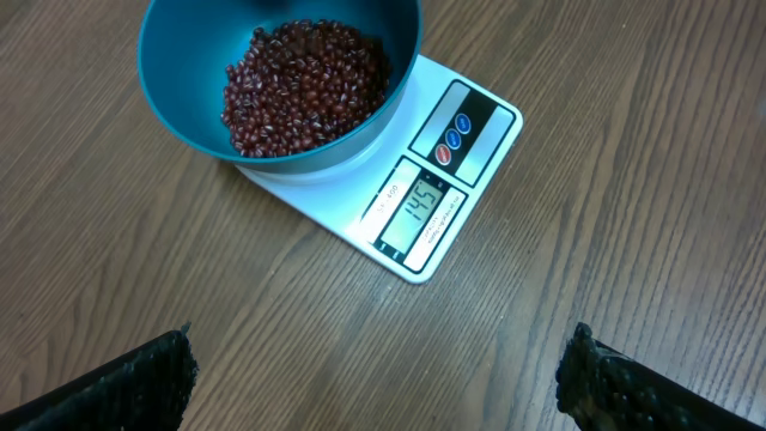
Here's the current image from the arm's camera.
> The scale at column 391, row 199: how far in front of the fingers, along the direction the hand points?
183 mm
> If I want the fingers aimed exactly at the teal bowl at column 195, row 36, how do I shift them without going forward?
128 mm left, 67 mm up
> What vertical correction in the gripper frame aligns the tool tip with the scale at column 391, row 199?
38 mm down
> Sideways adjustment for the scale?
6 mm right
